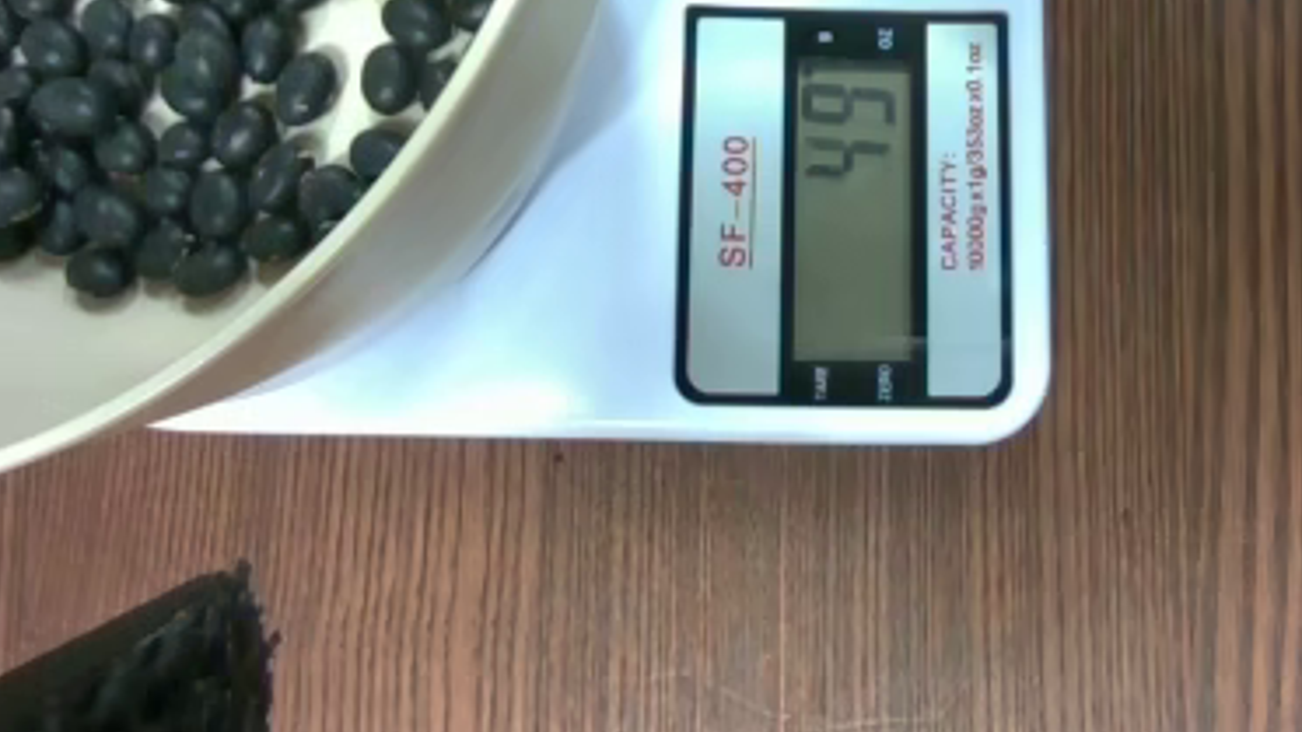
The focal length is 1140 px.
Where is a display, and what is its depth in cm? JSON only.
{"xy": [855, 96], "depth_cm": 19.6}
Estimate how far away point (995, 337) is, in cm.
19.0
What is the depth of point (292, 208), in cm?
17.4
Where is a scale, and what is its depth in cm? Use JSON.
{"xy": [761, 278], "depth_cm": 19.1}
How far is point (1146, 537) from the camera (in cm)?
19.9
